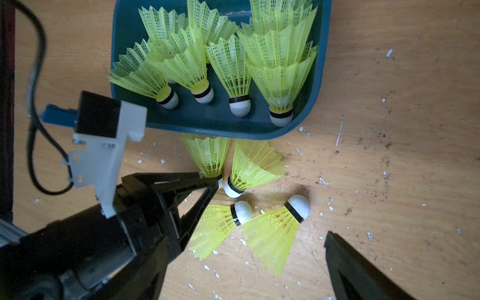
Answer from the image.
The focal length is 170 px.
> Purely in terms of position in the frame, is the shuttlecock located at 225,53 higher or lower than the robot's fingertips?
In the frame, the shuttlecock located at 225,53 appears higher than the robot's fingertips.
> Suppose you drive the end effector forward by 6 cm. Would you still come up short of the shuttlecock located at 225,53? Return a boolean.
True
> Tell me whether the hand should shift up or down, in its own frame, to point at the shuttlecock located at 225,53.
Go up.
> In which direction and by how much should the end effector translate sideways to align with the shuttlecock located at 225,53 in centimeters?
1.8 cm to the left, more or less.
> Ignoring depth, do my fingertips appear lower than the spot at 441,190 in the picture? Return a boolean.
True.
